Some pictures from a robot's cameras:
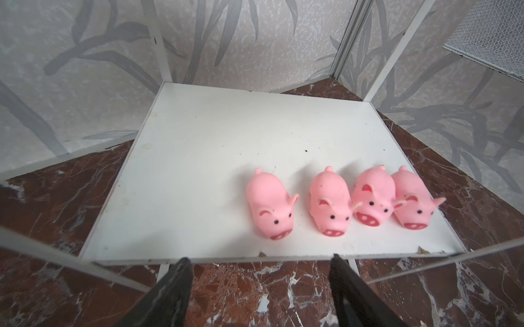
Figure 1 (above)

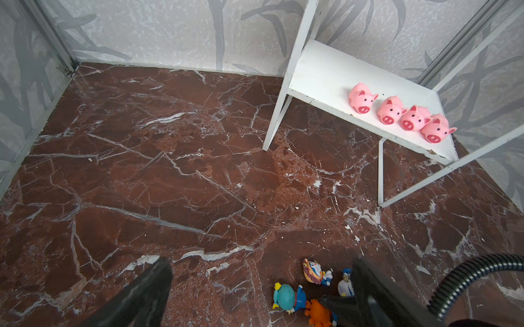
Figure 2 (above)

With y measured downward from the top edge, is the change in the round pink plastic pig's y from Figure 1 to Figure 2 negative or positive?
negative

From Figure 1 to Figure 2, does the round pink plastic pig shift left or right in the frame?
right

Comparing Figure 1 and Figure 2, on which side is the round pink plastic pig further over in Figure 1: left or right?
left

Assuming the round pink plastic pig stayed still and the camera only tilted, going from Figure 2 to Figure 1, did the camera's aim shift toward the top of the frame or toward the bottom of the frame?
toward the top of the frame

